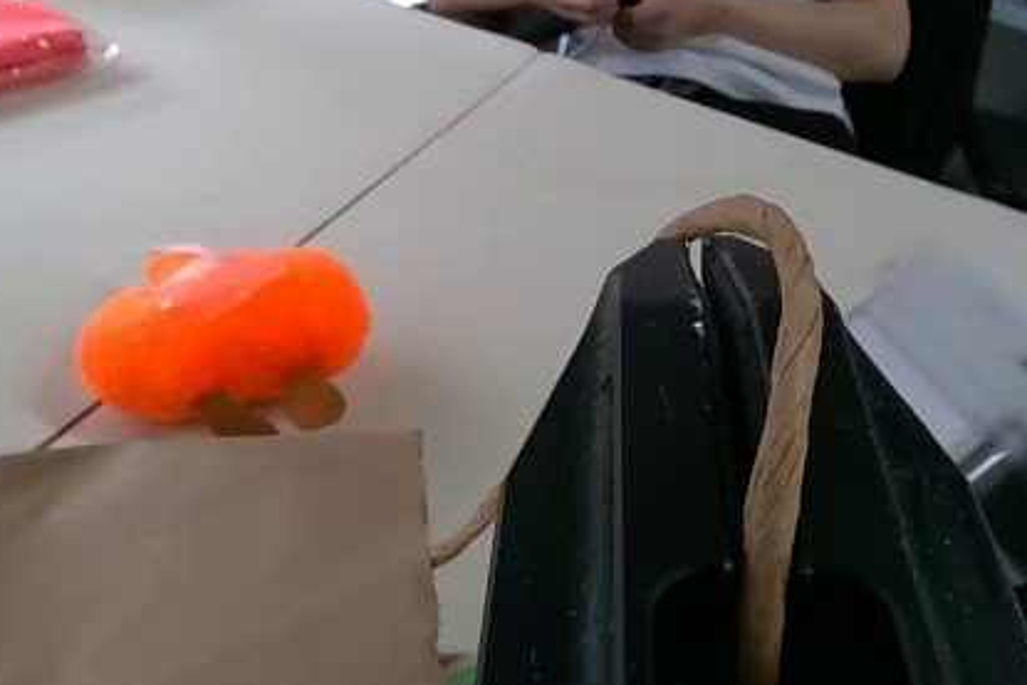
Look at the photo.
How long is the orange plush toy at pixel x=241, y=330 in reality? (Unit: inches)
approx. 3.6 inches
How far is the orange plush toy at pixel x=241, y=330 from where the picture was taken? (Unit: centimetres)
approx. 31.7 centimetres
